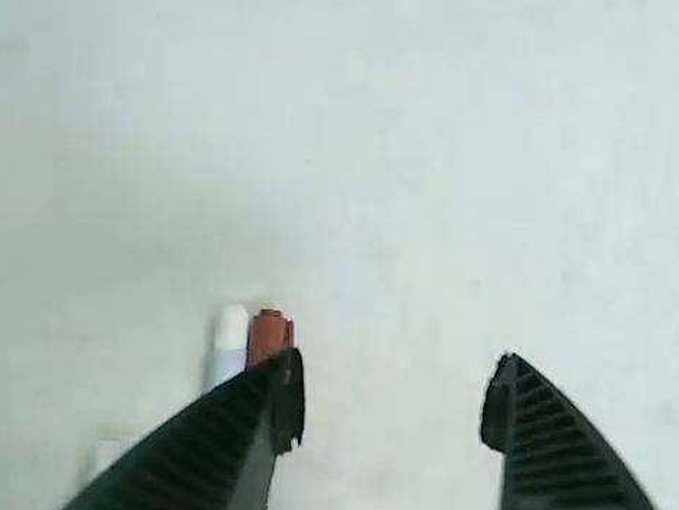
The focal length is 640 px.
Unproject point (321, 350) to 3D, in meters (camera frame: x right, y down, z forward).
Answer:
(-0.006, 0.033, 0.224)

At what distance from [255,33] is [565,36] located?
112 millimetres

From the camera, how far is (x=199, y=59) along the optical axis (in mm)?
239

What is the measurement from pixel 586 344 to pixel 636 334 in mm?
17

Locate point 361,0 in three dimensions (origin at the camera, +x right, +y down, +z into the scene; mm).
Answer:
(8, -93, 239)

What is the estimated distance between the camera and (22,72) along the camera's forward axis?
0.242 meters

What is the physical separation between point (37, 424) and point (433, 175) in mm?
163

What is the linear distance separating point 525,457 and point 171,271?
159 millimetres

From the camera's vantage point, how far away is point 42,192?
235 millimetres

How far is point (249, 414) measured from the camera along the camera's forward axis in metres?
0.109

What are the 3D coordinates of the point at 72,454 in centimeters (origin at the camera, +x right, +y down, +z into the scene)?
(-9.2, 6.9, 22.3)

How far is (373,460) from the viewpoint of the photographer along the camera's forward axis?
0.718ft

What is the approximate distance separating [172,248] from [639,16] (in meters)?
0.186

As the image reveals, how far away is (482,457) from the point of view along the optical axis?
0.217 m

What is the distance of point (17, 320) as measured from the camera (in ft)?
0.754

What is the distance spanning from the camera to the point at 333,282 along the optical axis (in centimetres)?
22.7

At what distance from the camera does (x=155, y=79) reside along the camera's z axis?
0.238 m

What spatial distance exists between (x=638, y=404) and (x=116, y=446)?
0.580 ft
